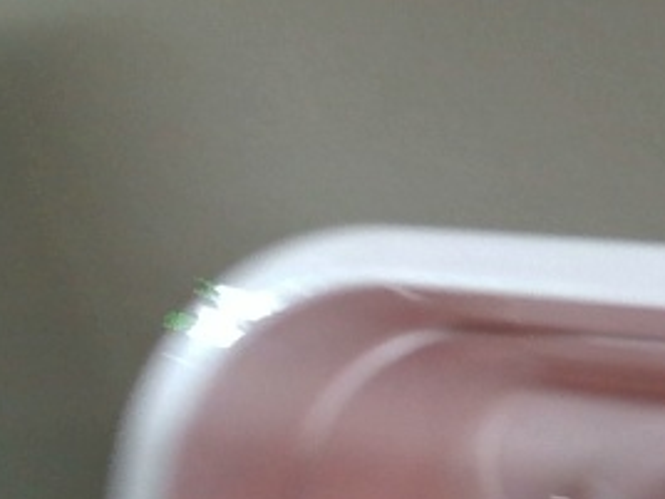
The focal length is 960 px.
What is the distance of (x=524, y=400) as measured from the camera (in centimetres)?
30.6

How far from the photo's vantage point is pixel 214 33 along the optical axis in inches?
16.28

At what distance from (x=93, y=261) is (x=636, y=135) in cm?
22.8

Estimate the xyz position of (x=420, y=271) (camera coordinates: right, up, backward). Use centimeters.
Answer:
(1.7, -0.4, -18.9)

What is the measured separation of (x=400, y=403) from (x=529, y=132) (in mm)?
115

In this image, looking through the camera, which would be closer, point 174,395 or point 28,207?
point 174,395

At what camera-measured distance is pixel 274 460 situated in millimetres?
243

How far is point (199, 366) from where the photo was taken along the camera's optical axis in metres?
0.220

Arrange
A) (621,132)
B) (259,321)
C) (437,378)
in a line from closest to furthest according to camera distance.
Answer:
(259,321)
(437,378)
(621,132)

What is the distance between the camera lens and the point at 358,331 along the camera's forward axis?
23.3cm

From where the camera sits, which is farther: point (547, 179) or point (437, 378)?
point (547, 179)

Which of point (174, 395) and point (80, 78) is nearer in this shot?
point (174, 395)

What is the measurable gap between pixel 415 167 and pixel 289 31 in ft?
0.267

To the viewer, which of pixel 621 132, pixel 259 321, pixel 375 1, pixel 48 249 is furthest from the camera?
pixel 48 249

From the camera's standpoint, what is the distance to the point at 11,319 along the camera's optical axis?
1.434 feet

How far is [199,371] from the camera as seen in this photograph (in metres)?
0.220

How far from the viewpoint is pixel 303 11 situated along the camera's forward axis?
395 mm

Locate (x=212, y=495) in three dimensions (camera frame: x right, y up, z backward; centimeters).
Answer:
(-2.8, -5.8, -23.0)

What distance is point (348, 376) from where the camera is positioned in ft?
0.829

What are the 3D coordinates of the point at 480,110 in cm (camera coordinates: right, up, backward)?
(5.3, 4.9, -34.9)

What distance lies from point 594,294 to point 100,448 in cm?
27.9

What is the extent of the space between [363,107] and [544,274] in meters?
0.207

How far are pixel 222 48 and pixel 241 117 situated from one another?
32mm
